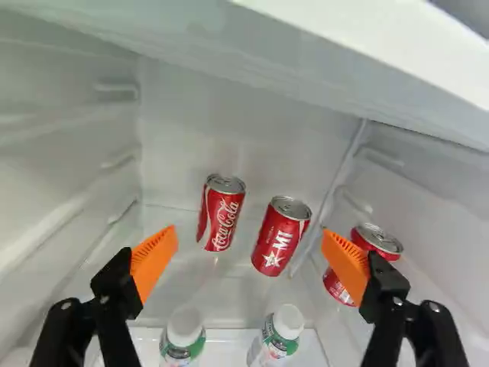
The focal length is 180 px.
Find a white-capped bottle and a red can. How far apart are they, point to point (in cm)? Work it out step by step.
White-capped bottle: pixel (272, 348), depth ≈ 24.1 cm
Red can: pixel (287, 215), depth ≈ 21.4 cm
Gap in the image plane ≈ 18.1 cm
Depth gap = 24.1 − 21.4 = 2.7 cm
Distance = √(gap in the image plane² + depth gap²) = √(18.1² + 2.7²) = 18.3 cm
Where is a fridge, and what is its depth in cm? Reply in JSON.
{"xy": [204, 82], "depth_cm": 26.4}
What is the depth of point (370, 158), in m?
0.311
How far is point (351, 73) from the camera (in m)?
0.061
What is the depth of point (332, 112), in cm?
30.4
